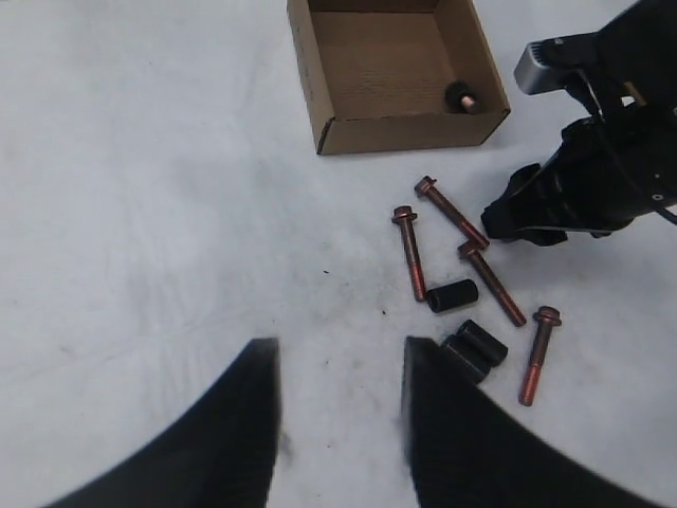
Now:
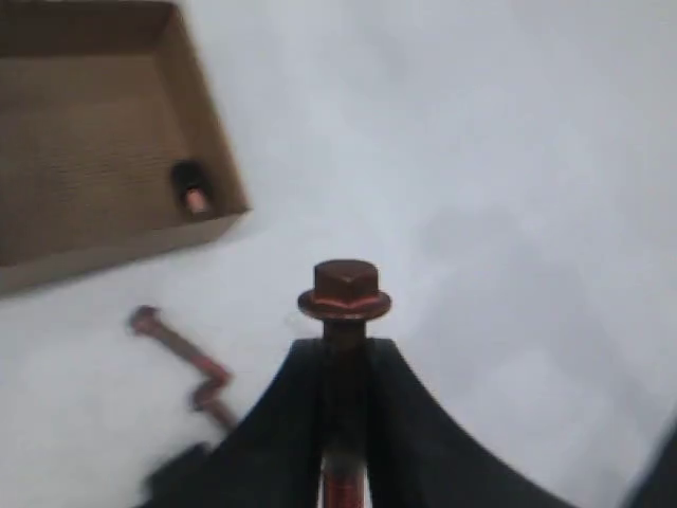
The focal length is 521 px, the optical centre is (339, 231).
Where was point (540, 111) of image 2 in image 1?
hidden
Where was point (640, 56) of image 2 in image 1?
out of view
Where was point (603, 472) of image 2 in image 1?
out of view
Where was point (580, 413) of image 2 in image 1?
[661, 350]
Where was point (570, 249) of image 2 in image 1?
[654, 227]
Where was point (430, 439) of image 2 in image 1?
on the gripper
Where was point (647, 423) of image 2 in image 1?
out of view
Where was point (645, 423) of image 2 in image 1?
out of view
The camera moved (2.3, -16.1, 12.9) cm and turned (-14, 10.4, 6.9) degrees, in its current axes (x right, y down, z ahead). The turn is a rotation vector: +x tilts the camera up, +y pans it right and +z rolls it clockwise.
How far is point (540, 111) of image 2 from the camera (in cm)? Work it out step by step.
Same point in image 1: hidden, so can't triangulate
Depth ≈ 37.1 cm
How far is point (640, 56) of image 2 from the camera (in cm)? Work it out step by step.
Same point in image 1: out of view, so can't triangulate
Depth ≈ 42.8 cm
